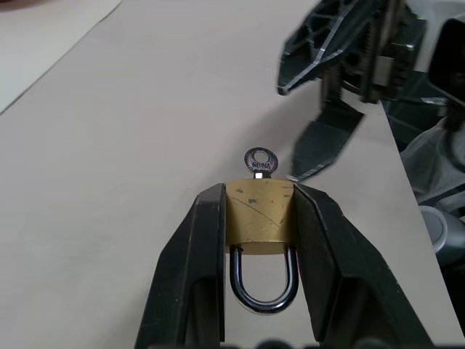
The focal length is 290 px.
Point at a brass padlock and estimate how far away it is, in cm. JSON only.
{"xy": [259, 219], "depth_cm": 8.8}
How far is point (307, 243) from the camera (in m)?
0.08
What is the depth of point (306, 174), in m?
0.15
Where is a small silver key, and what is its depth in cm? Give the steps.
Location: (261, 163)
Edge pixels: (245, 162), (277, 162)
Span in pixels = 277 - 245 = 32 px
True span ~ 1.3 cm
Depth = focal length * true span / span in pixels = 290 * 1.3 / 32 = 11.8 cm
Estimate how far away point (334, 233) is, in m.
0.07
